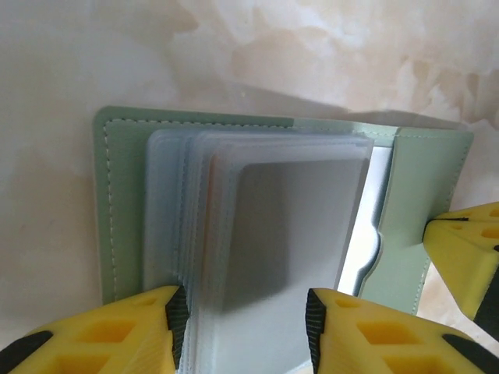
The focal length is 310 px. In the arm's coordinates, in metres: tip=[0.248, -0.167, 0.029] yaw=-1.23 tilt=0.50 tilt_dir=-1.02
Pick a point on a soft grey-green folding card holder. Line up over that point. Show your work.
Soft grey-green folding card holder: pixel (429, 157)
Going straight down, the gripper lands at: (244, 298)
Error right in the picture ≈ 0.097 m
Error up in the picture ≈ 0.032 m
Picture right, in the arm's axes = (cos(yaw), sin(yaw)) = (cos(-1.23), sin(-1.23)) = (0.334, -0.942)
Picture up, in the arm's axes = (-sin(yaw), cos(yaw)) = (0.942, 0.334)
Move = error right * picture right + error up * picture up = 0.097 * (0.334, -0.942) + 0.032 * (0.942, 0.334) = (0.063, -0.081) m
Goal = tip + move = (0.248, -0.167) + (0.063, -0.081) = (0.311, -0.248) m
Length of the move = sqrt(0.063^2 + (-0.081)^2) = 0.103 m
Lined up before moving (within 0.02 m)? 0.103 >= 0.02, so no
